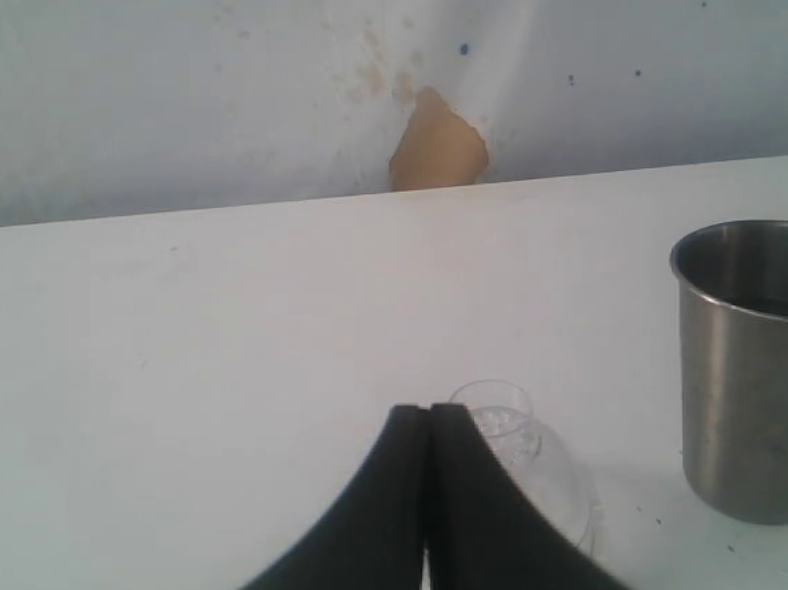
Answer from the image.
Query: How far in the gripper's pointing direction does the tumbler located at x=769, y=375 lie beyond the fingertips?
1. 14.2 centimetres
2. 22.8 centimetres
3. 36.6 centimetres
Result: 1. 14.2 centimetres
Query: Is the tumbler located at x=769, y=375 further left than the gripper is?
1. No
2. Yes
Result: 1. No
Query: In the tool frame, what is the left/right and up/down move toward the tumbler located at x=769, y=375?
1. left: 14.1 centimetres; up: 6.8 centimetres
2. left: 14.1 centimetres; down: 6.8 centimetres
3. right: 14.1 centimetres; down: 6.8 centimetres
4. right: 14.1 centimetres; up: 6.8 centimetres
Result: 3. right: 14.1 centimetres; down: 6.8 centimetres
